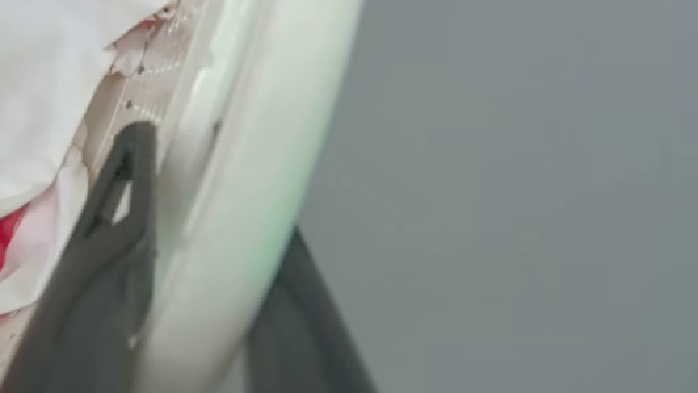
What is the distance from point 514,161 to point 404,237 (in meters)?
0.062

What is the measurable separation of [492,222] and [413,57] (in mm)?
81

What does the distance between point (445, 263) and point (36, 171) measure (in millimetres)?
184

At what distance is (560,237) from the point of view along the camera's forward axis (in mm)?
326

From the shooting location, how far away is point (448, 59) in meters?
0.317

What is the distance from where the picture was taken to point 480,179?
316 mm

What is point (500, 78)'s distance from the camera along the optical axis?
322 mm

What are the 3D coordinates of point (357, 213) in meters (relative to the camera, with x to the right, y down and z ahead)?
(0.003, 0.007, 0.304)

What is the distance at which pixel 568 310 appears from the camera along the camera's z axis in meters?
0.326

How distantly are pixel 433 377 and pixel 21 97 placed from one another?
0.211 m

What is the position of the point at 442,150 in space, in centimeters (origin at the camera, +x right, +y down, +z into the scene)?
(4.0, -2.2, 31.3)

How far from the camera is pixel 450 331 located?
31.1 cm

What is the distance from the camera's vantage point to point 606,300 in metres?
0.330

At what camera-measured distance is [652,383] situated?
0.336m

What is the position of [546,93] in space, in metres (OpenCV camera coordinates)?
(0.088, -0.049, 0.327)

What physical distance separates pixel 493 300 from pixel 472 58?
0.108 metres

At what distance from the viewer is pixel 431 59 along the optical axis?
1.034ft

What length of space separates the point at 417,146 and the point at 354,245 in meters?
0.053
